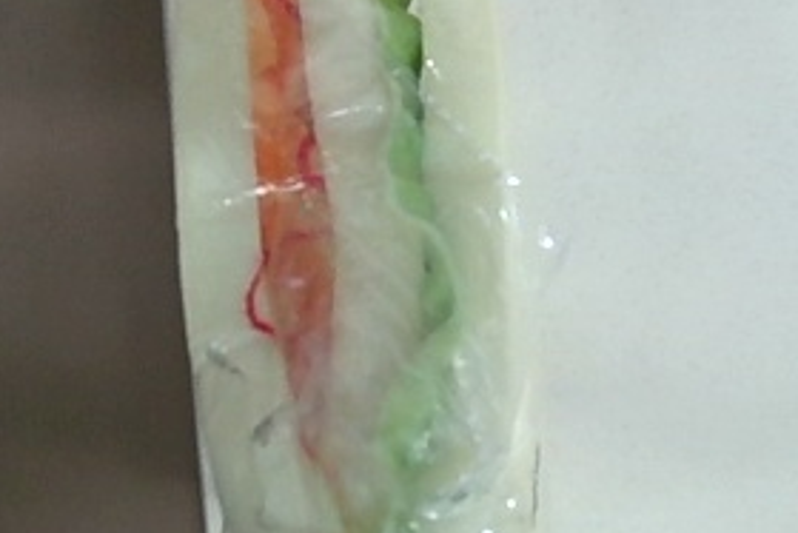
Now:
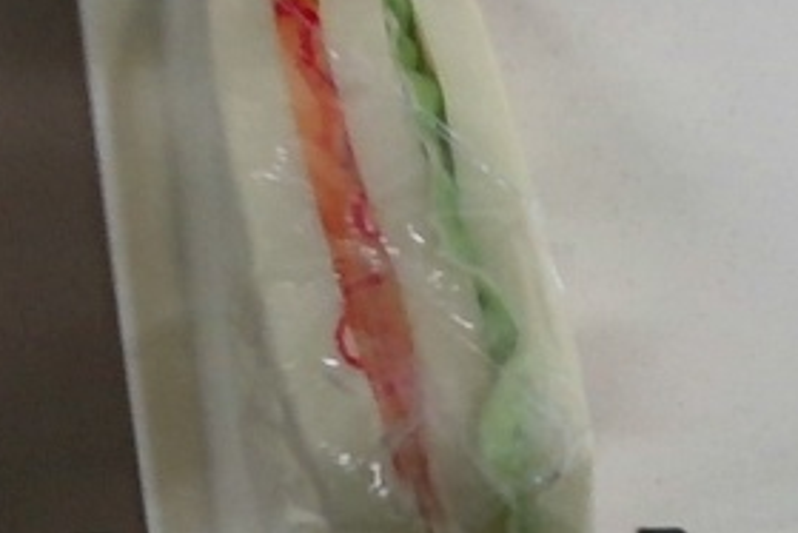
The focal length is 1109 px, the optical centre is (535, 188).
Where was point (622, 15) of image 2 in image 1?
[595, 38]
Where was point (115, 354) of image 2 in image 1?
[178, 310]
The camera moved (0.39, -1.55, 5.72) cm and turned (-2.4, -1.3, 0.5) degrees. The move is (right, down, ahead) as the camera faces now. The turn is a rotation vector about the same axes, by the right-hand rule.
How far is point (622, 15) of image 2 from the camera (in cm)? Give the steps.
In image 1: (595, 38)
Lens distortion: small
Without the rotation = (595, 38) rotated by (2.4, 1.3, -0.5) degrees = (619, -10)
Shift in y = -10 - 15 = -25 px
Pixels from centre = -10 - 188 = -198 px
Depth = (focal length * move down - pixels from centre * move ahead) / shift = (1109 * (-1.55) - (-198) * 5.72) / (-25) = (-1718.95 - (-1132.56)) / (-25) = -586.39 / (-25) = 23.5 cm
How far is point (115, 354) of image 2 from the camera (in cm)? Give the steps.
In image 1: (178, 310)
Lens distortion: small
Without the rotation = (178, 310) rotated by (2.4, 1.3, -0.5) degrees = (208, 265)
Shift in x = 208 - 115 = 93 px
Pixels from centre = 208 - 535 = -327 px
Depth = (focal length * move right - pixels from centre * move ahead) / shift = (1109 * 0.39 - (-327) * 5.72) / 93 = (432.51 - (-1870.44)) / 93 = 2302.95 / 93 = 24.8 cm
